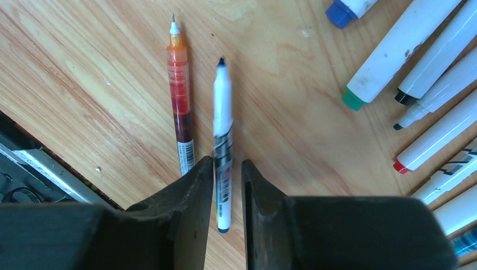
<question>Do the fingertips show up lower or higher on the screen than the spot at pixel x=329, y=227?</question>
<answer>Higher</answer>
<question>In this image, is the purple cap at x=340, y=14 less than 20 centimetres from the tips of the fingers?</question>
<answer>Yes</answer>
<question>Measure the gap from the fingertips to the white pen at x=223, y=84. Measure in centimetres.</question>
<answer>5.4 centimetres</answer>
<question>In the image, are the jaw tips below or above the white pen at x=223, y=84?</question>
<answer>Below</answer>
